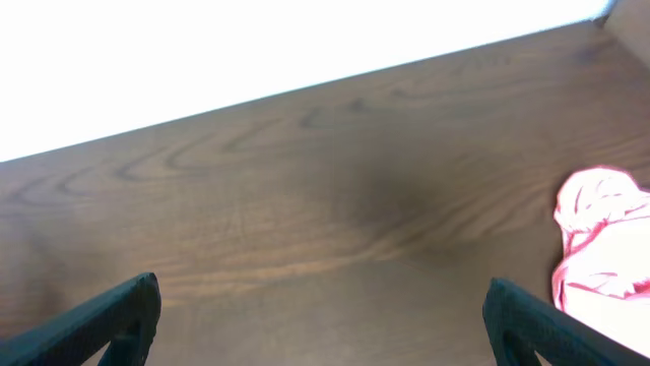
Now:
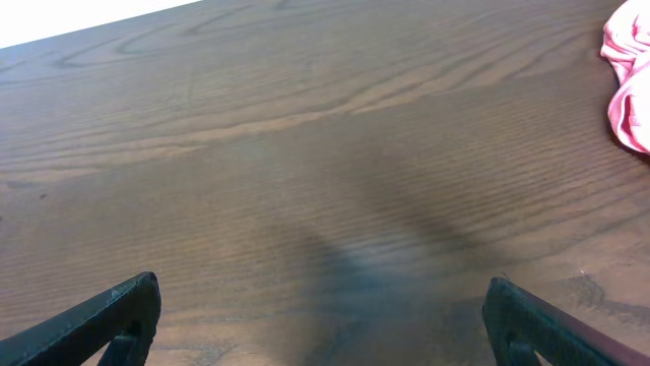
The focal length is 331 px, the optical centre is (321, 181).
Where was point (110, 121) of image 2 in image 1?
[181, 250]
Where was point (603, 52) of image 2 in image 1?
[556, 217]
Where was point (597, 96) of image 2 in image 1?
[548, 256]
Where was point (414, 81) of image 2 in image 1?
[419, 230]
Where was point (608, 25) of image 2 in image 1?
[560, 198]
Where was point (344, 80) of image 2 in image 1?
[365, 223]
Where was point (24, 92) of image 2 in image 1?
[98, 207]
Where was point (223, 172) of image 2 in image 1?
[283, 312]
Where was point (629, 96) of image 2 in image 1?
[564, 281]
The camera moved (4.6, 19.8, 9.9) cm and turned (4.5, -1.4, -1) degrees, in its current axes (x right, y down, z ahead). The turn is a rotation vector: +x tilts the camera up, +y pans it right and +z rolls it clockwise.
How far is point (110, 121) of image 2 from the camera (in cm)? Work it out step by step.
Match in image 1: (181, 250)
Lens distortion: small
With the camera's turn undone = (181, 250) rotated by (-4.5, 1.4, 1) degrees = (186, 274)
Disparity in y = 274 - 121 = 153 px
Pixels from centre = 274 - 181 = 93 px
Depth = (focal length * move down - pixels from centre * move ahead) / disparity = (331 * 19.8 - 93 * 9.9) / 153 = (6553.8 - 920.7) / 153 = 5633.1 / 153 = 36.8 cm
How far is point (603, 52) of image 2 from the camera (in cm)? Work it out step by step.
Match in image 1: (556, 217)
Lens distortion: small
With the camera's turn undone = (556, 217) rotated by (-4.5, 1.4, 1) degrees = (570, 249)
Disparity in y = 249 - 52 = 197 px
Pixels from centre = 249 - 181 = 68 px
Depth = (focal length * move down - pixels from centre * move ahead) / disparity = (331 * 19.8 - 68 * 9.9) / 197 = (6553.8 - 673.2) / 197 = 5880.6 / 197 = 29.9 cm
